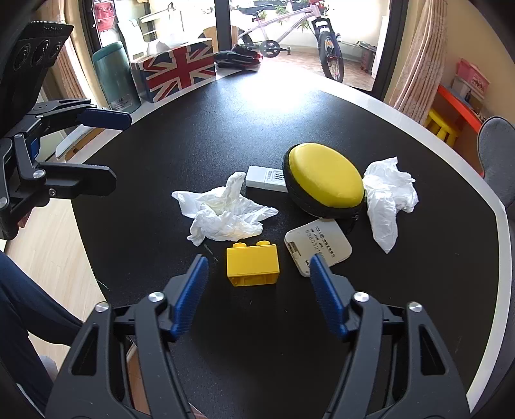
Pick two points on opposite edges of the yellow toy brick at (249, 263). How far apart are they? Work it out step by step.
Physical span ≈ 3.1 cm
Endpoints: (226, 265), (278, 261)
Span in the image = √((278 − 226)² + (265 − 261)²) = 52 px
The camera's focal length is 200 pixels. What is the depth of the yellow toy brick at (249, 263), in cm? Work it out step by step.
Distance from the camera = focal length × physical span ÷ span in the image = 200 × 3.1 ÷ 52 = 11.9 cm
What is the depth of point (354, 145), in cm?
22.4
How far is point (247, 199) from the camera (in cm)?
16.5
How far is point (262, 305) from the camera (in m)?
0.129
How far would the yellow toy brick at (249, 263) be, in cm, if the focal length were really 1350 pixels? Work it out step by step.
Distance from the camera = focal length × physical span ÷ span in the image = 1350 × 3.1 ÷ 52 = 80.5 cm
